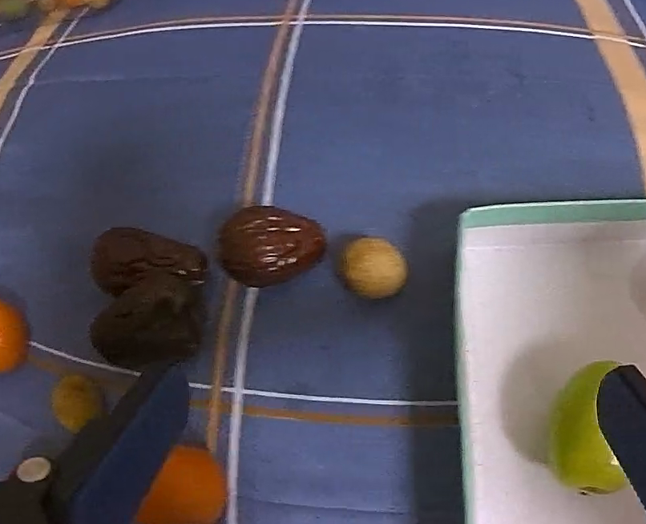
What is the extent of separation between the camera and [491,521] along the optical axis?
16.2 cm

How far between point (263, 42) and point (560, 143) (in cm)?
18.6

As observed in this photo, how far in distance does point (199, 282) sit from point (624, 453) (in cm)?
17.5

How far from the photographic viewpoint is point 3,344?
19.9cm

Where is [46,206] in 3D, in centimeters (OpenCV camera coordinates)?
(-16.0, -2.8, 25.0)

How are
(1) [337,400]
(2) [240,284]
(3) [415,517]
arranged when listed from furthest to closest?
(2) [240,284], (1) [337,400], (3) [415,517]

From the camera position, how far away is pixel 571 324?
189 mm

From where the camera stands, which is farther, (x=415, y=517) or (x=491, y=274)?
(x=491, y=274)

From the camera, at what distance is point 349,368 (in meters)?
0.20

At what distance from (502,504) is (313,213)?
0.15m

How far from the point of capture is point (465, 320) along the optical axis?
0.17 meters

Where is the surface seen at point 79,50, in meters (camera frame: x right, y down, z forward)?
(-0.186, -0.150, 0.309)

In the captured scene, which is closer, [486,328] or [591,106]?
[486,328]

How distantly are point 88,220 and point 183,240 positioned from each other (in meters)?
0.06

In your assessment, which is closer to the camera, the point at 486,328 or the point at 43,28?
the point at 486,328

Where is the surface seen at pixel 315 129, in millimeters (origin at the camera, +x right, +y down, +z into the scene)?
(-5, -68, 246)

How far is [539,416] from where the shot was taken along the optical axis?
0.18 m

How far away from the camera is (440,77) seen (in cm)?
25.2

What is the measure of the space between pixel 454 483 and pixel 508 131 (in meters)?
0.17

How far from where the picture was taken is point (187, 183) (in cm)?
24.3

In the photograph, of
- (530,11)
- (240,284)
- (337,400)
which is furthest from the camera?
(530,11)

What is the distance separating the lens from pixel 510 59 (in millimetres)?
253

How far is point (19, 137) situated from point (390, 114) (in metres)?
0.24
